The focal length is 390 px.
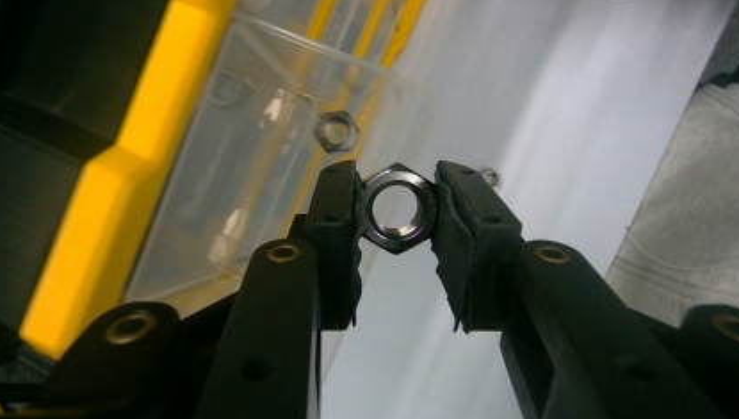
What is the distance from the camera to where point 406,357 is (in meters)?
0.420

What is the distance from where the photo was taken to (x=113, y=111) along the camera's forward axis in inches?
5.01

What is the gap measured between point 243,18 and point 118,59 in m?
0.044

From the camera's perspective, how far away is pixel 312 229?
8.5 cm

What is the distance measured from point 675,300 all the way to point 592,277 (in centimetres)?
40.0

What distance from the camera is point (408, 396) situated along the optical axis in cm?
41.9

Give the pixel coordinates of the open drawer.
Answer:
(260,164)

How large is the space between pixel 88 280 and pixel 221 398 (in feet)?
0.339

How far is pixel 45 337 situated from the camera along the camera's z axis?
12.2 centimetres

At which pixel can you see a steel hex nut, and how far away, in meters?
[399,209], 0.421 meters

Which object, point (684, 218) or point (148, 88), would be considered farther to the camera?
point (684, 218)

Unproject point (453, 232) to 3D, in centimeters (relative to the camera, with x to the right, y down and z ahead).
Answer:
(2.1, 0.6, 9.5)

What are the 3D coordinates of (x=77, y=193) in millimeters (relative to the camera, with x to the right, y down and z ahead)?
(-92, -5, 121)

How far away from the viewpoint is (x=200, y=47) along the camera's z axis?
12.6cm

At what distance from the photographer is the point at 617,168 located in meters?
0.393

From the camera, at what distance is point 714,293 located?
1.150ft

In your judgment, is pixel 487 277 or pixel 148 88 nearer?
pixel 487 277

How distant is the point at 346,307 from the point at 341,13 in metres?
0.201

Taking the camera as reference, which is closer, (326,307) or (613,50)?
(326,307)
